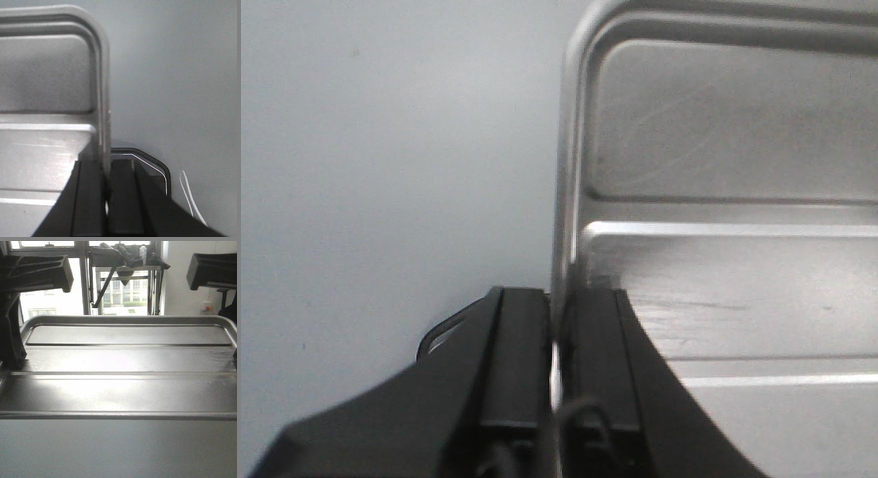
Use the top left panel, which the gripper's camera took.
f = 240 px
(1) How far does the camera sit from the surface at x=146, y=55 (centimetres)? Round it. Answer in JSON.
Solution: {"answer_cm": 101}
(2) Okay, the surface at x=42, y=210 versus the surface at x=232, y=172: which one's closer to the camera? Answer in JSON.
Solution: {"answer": "surface at x=42, y=210"}
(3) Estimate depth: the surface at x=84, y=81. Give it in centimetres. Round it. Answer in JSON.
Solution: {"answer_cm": 13}
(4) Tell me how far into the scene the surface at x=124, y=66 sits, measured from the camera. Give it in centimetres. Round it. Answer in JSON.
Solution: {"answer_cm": 102}
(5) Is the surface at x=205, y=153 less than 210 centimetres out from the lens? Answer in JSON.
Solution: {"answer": true}
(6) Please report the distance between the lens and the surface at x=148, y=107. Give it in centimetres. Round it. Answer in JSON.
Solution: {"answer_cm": 92}
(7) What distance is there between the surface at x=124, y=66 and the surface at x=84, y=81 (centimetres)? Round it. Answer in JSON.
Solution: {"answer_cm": 92}
